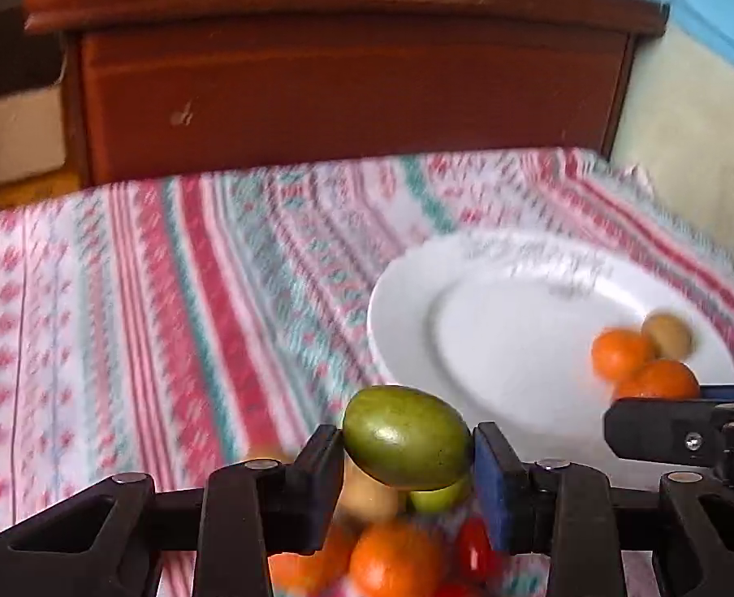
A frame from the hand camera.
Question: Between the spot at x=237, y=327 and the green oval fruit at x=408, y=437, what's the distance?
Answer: The segment joining the spot at x=237, y=327 and the green oval fruit at x=408, y=437 has a length of 188 mm.

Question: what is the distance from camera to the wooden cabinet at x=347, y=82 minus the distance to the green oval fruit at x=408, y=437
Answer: The wooden cabinet at x=347, y=82 is more remote from the camera than the green oval fruit at x=408, y=437 by 257 mm.

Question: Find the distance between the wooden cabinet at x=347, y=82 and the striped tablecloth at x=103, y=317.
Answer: The Euclidean distance from the wooden cabinet at x=347, y=82 to the striped tablecloth at x=103, y=317 measures 225 mm.

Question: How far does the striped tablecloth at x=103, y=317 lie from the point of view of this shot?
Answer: The striped tablecloth at x=103, y=317 lies at roughly 313 mm from the camera.

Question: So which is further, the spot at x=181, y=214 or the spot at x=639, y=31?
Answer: When the spot at x=181, y=214 and the spot at x=639, y=31 are compared by camera distance, the farther is the spot at x=639, y=31.

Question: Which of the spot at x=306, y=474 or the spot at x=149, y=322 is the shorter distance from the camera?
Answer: Of the two, the spot at x=306, y=474 and the spot at x=149, y=322, the one nearest the camera is the spot at x=306, y=474.

